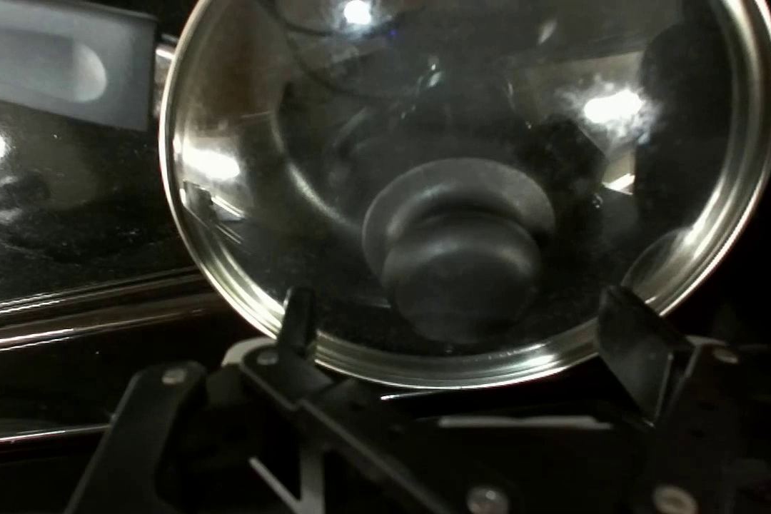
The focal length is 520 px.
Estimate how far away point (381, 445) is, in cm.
8.3
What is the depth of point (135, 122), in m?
0.18
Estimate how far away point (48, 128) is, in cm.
28.0
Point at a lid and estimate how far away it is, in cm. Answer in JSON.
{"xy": [484, 179], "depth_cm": 13.8}
